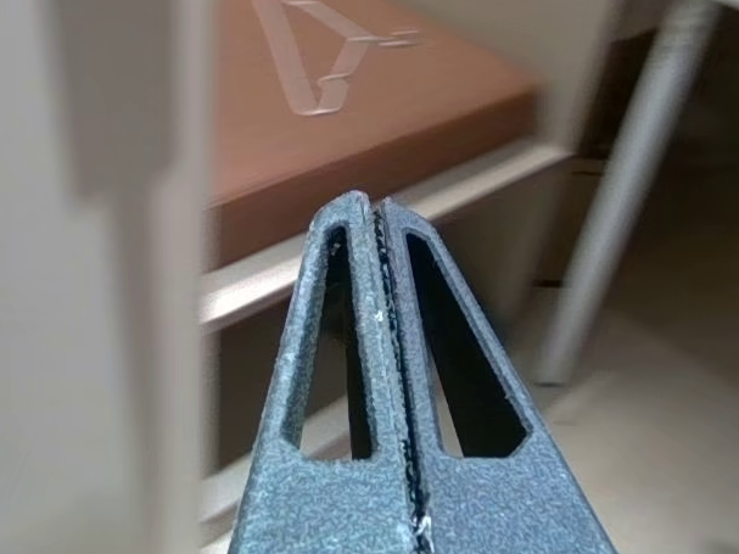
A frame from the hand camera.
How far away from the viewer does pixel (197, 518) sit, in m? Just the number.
0.765
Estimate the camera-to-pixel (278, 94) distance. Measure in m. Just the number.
0.917
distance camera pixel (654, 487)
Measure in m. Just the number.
1.222
